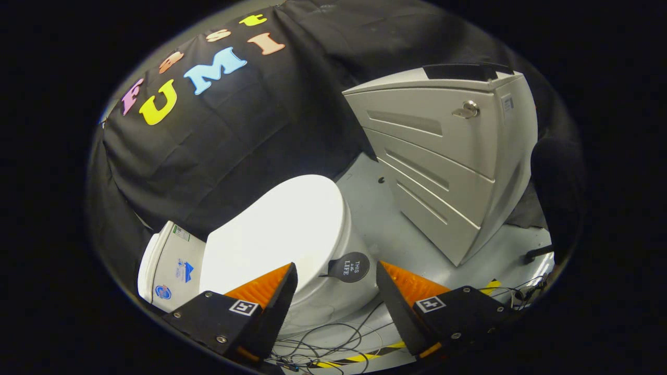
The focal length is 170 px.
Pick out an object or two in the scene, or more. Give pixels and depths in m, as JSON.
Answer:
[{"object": "grey drawer cabinet", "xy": [443, 156], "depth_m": 0.205}]

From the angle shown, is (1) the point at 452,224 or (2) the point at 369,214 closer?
(1) the point at 452,224

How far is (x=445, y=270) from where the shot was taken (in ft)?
1.239

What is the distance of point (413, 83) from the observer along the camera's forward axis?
5.67 inches

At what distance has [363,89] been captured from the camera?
258 millimetres

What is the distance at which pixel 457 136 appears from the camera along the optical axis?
0.151 meters

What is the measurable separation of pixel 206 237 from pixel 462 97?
4.734ft

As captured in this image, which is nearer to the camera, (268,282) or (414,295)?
(414,295)

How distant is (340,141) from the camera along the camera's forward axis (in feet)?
3.712

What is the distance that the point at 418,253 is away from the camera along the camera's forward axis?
0.462 metres

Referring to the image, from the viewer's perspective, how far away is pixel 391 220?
0.598 metres

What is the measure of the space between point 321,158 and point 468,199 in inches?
39.52

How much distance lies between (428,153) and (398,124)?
7.8cm

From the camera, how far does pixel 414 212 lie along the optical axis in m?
0.468

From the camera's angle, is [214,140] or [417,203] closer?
[417,203]

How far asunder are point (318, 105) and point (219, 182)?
0.824m

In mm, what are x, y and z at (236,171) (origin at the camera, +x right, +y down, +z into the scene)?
(-604, -156, 883)

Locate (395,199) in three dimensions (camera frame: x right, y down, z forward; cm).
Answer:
(19.6, 1.9, 56.0)
